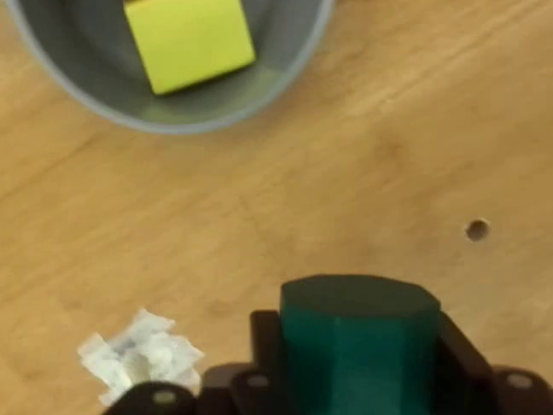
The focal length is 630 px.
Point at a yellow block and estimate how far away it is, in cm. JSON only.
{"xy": [188, 23], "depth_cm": 19.0}
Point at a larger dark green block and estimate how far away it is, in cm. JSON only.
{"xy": [358, 320], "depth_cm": 14.1}
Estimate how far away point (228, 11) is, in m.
0.189
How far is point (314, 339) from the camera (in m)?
0.146
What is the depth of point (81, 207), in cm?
24.1
